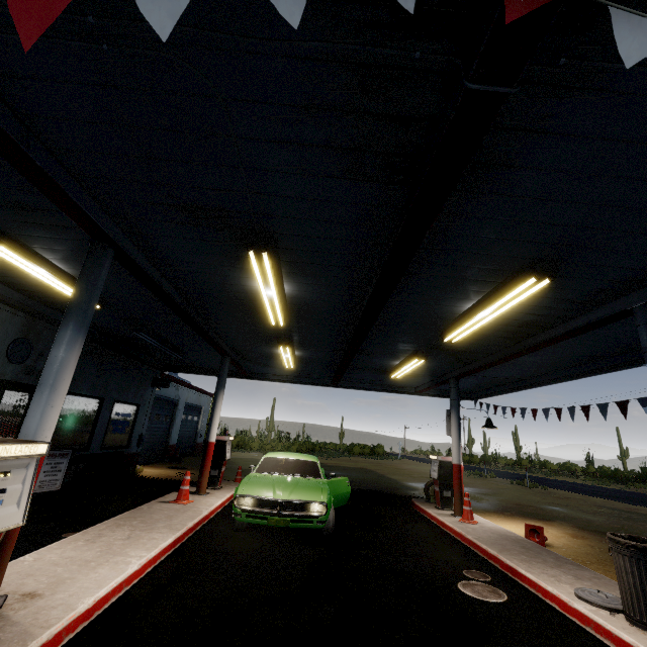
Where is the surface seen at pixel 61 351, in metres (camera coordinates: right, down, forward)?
(-2.99, 0.32, 3.69)

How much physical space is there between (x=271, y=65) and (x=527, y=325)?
5974mm

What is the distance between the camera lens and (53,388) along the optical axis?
3.57m

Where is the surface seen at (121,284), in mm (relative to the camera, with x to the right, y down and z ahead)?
(-3699, -714, 5934)

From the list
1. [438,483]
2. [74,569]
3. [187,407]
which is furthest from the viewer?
[187,407]

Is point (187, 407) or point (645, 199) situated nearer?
point (645, 199)

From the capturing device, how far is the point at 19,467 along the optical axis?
9.41ft

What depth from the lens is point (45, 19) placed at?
129 centimetres

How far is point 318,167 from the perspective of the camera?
2.93m

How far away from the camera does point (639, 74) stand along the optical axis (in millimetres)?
2012

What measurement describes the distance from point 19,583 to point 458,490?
370 inches

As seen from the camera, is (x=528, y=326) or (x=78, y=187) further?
(x=528, y=326)

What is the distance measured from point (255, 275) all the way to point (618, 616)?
6.62 metres

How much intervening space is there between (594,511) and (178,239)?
56.9 feet

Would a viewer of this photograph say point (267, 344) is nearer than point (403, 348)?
No

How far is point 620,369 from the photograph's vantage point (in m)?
7.28

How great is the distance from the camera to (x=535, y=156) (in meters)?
2.63

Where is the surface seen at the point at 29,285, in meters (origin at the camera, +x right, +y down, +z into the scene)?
(-5.81, -0.75, 6.39)

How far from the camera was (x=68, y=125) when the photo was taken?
2.75 m

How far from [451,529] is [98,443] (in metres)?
10.6

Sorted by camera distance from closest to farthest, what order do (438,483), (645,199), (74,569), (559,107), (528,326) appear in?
(559,107) < (645,199) < (74,569) < (528,326) < (438,483)

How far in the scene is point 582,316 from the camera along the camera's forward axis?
5.38 m

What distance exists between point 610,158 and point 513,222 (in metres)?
0.91
